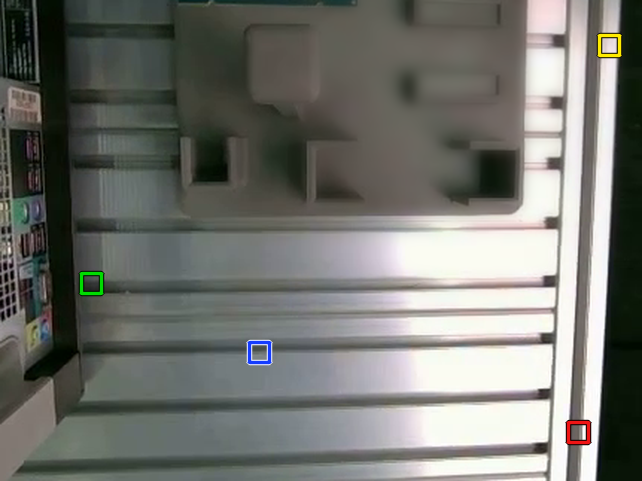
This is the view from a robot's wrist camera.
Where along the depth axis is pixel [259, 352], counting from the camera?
392 millimetres

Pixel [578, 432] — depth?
409 millimetres

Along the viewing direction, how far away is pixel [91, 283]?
382 millimetres

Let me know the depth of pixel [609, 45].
368 millimetres

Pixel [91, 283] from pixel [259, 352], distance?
115 millimetres

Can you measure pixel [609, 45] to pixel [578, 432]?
267 millimetres

